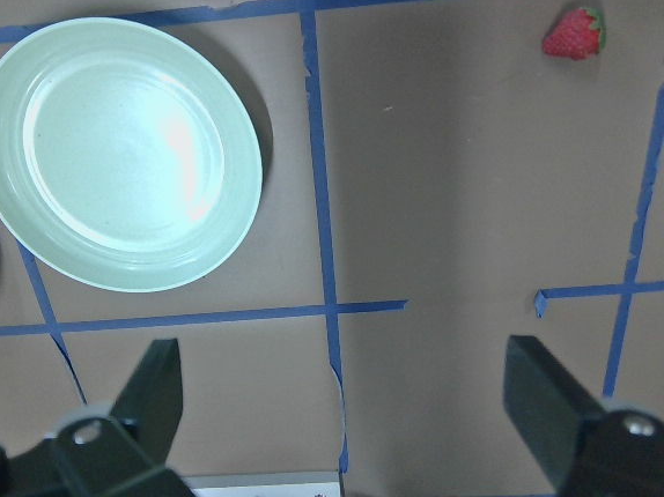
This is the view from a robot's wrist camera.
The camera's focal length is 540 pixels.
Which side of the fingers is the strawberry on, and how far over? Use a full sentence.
The horizontal offset in the image from the tool tip to the strawberry is 0.150 m to the right.

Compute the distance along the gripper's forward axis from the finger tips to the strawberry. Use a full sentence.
Ignoring sideways offset, the strawberry is ahead of the fingertips along the tool axis by 0.196 m.

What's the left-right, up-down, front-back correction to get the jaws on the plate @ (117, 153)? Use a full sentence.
The end effector reaches the plate with its fingertips after moving 0.149 m to the left, 0.037 m up and 0.234 m forward.

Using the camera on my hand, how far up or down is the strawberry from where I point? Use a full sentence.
Seen from the wrist camera, the strawberry sits off the gripper axis vertically, at 0.112 m up.

